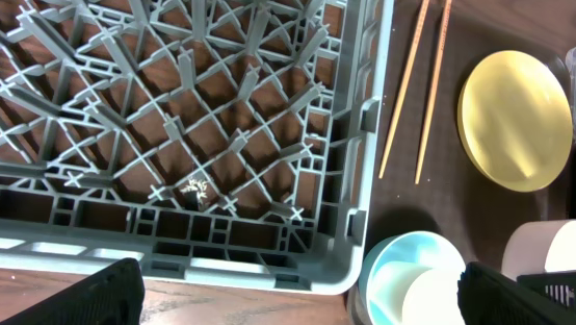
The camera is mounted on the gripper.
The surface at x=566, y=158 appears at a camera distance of 43.4 cm.
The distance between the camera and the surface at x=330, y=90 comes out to 36.7 cm.
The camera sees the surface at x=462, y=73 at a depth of 42.7 cm.
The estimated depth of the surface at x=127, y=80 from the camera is 32.4 cm.
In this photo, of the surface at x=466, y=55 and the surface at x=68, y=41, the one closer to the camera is the surface at x=68, y=41.
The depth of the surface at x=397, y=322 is 29.6 cm.
